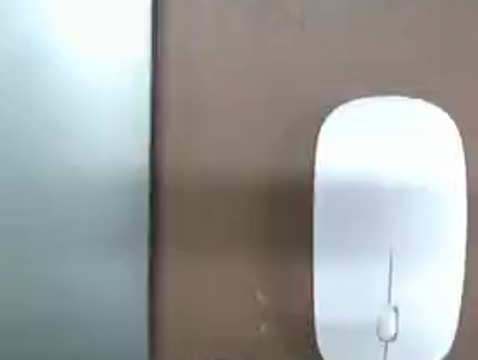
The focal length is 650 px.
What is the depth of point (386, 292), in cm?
25.4
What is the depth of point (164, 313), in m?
0.265
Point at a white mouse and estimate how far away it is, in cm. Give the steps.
Location: (388, 235)
Opposite edges: (313, 236), (467, 236)
Apparent size = 467 - 313 = 154 px
Physical size ~ 6.0 cm
Depth = focal length * physical size / apparent size = 650 * 6.0 / 154 = 25.3 cm
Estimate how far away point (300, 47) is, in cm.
25.1
